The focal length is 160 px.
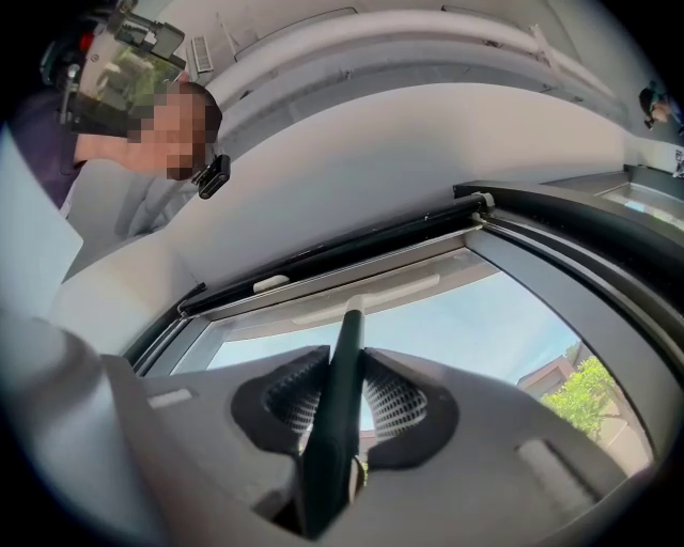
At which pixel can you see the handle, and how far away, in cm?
[340, 395], 8.0 cm

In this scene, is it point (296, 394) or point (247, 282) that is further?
point (247, 282)

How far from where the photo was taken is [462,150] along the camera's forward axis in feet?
0.869

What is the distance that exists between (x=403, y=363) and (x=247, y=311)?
17.39 inches

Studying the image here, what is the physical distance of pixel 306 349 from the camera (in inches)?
3.84

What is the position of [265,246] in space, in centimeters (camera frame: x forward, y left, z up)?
(40.4, 20.7, 6.3)

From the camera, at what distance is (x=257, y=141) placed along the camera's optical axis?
284 mm

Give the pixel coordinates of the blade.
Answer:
(363, 301)

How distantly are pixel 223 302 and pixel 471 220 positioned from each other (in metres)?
0.505

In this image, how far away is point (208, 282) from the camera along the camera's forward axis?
1.576 ft

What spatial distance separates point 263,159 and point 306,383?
417mm

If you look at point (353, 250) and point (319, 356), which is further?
point (353, 250)

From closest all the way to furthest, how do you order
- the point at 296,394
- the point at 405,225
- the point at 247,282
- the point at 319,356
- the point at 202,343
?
the point at 296,394 → the point at 319,356 → the point at 405,225 → the point at 247,282 → the point at 202,343

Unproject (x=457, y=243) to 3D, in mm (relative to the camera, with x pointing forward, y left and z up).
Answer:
(279, -225, 53)

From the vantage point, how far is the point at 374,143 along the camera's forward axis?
283 millimetres

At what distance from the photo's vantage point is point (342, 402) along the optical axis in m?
0.076

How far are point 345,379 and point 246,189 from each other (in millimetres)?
431

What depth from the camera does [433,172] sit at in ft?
0.981

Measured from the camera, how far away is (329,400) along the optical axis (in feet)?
0.258
